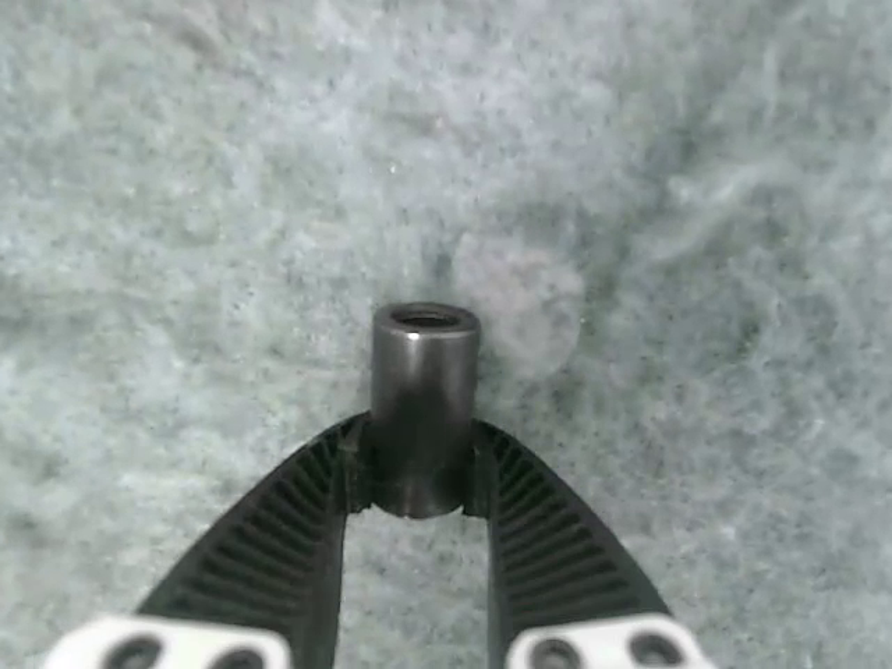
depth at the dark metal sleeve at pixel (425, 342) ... 10.7 centimeters.
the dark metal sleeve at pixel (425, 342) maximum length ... 4.1 centimeters.
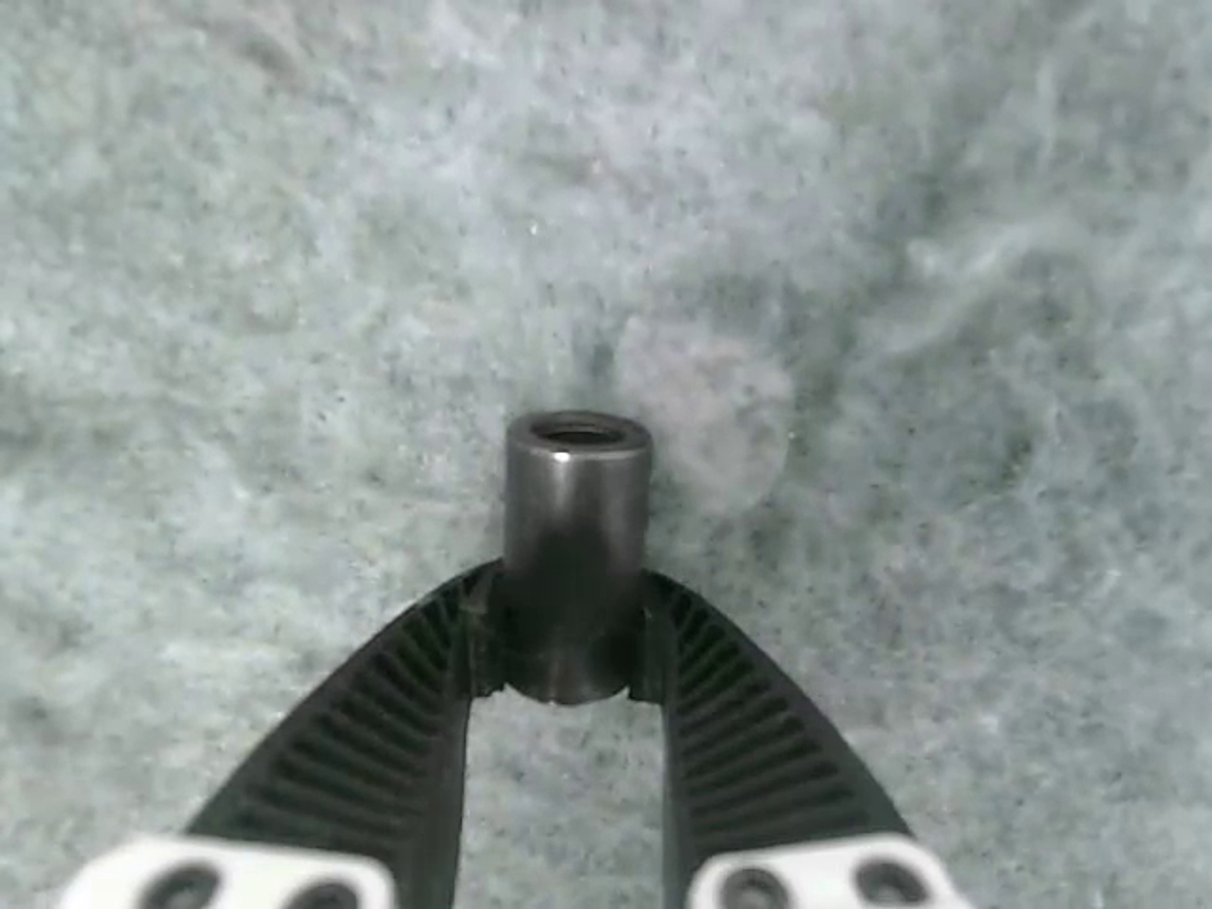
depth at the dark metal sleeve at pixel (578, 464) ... 10.8 centimeters.
